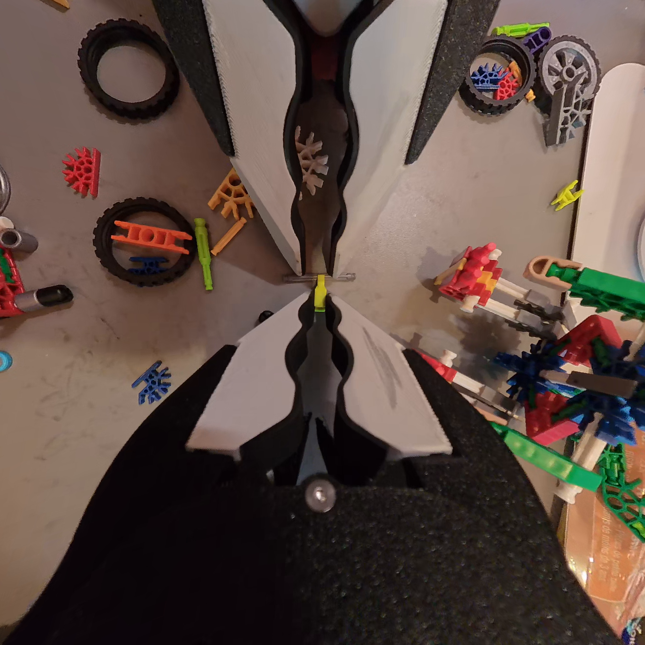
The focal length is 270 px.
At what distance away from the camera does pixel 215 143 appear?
14.7cm

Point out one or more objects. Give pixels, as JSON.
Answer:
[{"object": "small yellow-green rod", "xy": [319, 293]}]

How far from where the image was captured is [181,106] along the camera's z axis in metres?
0.14

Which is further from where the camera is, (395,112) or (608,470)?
(608,470)

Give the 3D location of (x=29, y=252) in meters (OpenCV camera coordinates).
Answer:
(-0.146, -0.035, 0.135)

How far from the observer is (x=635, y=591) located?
0.16 metres

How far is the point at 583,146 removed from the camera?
176 millimetres

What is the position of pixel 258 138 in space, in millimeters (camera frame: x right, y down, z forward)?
(-22, -65, 95)

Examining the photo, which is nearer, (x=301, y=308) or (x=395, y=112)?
(x=395, y=112)

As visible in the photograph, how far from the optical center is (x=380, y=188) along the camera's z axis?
10.7cm

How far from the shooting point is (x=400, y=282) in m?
0.16

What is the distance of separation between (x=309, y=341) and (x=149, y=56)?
17.2 centimetres

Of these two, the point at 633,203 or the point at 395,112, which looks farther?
the point at 633,203

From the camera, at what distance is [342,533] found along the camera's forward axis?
0.152 ft

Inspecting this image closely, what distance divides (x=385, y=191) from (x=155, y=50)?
0.480 ft

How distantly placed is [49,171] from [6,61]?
0.06 meters

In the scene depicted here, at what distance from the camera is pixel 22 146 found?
13.4 cm

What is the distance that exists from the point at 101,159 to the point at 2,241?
5.9 centimetres
